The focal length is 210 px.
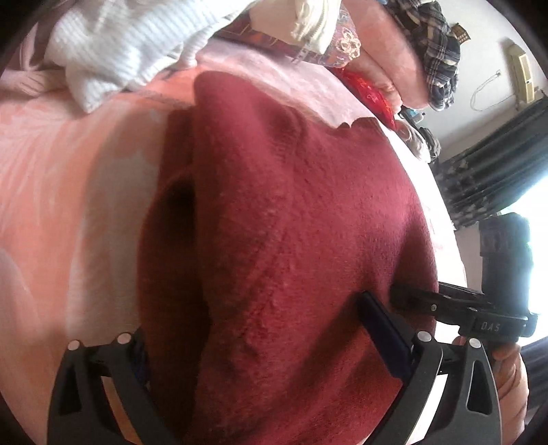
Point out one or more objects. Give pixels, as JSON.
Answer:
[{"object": "plaid shirt", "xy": [435, 51]}, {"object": "pink blanket", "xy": [61, 205]}, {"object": "dark red knitted garment", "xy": [291, 223]}]

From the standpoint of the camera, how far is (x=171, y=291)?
0.296 ft

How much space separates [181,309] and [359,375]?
109 millimetres

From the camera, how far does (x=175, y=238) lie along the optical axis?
103 millimetres

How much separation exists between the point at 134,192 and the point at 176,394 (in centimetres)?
11.9

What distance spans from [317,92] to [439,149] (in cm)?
228.4

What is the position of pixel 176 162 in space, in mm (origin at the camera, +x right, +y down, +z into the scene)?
(-69, -51, 134)

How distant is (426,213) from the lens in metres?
0.413

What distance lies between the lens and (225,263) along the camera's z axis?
7.1 centimetres

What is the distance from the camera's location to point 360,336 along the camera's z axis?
0.104 meters

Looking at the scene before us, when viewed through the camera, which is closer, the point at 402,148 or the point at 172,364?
the point at 172,364

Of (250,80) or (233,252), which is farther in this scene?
(250,80)

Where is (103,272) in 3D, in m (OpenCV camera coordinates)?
(-0.093, 0.022, 0.087)

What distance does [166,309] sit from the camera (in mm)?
86

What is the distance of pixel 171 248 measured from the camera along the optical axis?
0.100m

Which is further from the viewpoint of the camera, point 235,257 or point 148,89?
point 148,89

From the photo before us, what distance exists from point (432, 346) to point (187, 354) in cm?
10.6

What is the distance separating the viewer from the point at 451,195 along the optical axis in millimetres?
1911
